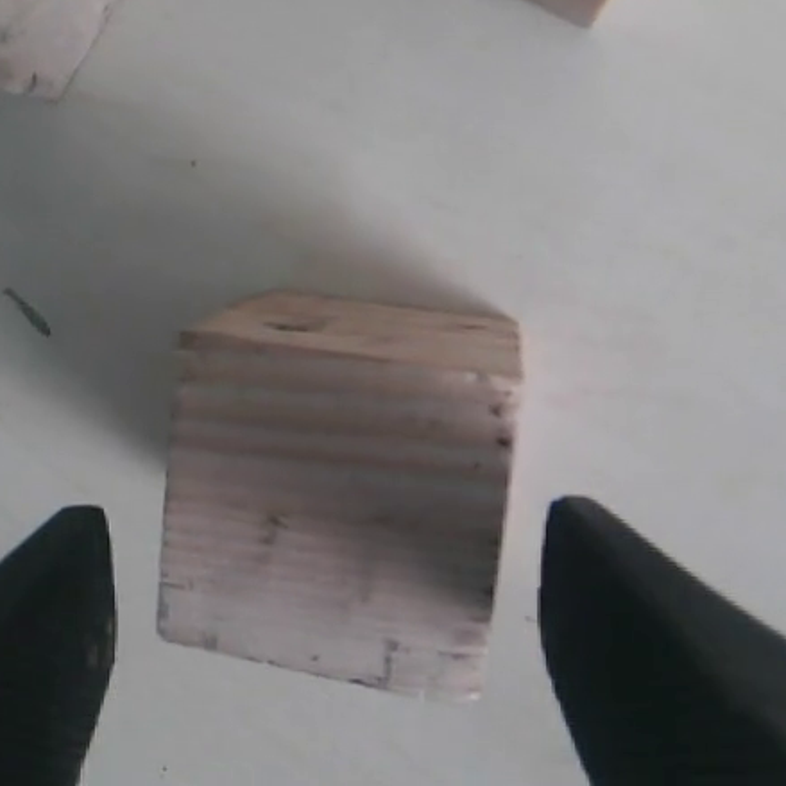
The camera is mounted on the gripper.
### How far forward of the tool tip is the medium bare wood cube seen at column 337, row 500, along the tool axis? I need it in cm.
I'd say 1 cm.

